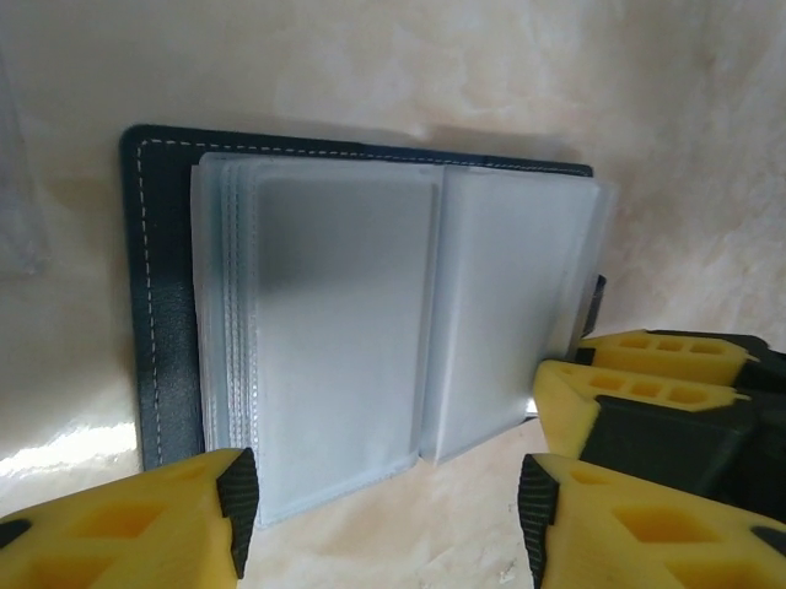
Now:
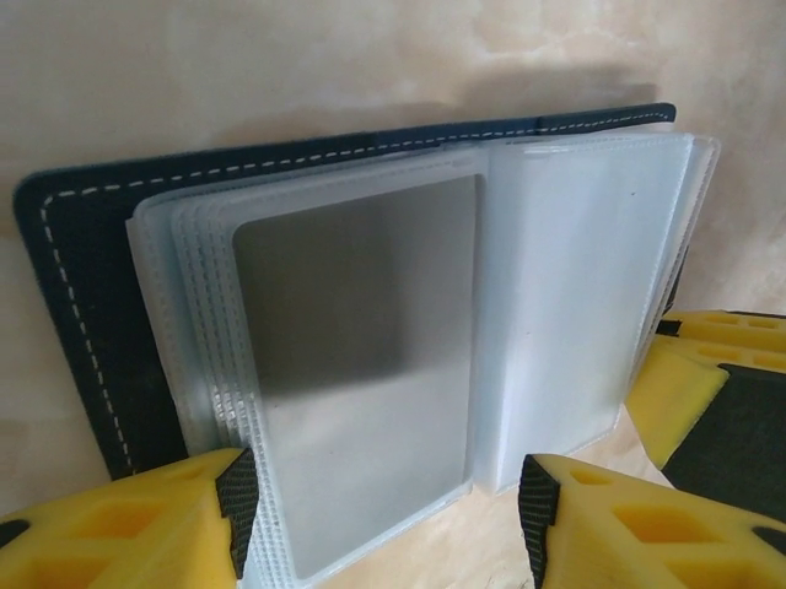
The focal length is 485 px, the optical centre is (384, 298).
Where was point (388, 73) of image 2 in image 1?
[406, 120]
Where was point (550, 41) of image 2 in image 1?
[515, 102]
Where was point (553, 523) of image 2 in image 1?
on the gripper
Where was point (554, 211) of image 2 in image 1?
[521, 216]
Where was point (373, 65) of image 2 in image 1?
[397, 115]
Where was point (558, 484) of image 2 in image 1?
on the gripper
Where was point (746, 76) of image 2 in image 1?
[664, 132]
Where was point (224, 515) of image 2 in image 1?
on the gripper
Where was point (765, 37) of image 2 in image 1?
[675, 105]
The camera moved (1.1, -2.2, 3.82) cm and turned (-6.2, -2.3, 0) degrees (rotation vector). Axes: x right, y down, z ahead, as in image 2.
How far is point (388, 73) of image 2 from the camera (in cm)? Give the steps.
In image 1: (406, 120)
Lens distortion: small
With the camera's turn undone = (406, 120) rotated by (6.2, 2.3, 0) degrees = (427, 57)
Shift in x = 427 - 388 = 39 px
Pixels from centre = 427 - 384 = 43 px
Depth = (focal length · move right - pixels from centre · move ahead) / shift = (485 · 1.1 - 43 · 3.82) / 39 = (533.5 - 164.26) / 39 = 369.24 / 39 = 9.5 cm
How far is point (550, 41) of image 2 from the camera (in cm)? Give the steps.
In image 1: (515, 102)
Lens distortion: small
With the camera's turn undone = (515, 102) rotated by (6.2, 2.3, 0) degrees = (544, 35)
Shift in x = 544 - 550 = -6 px, too small to triangulate
Estimated depth ≈ 11.3 cm
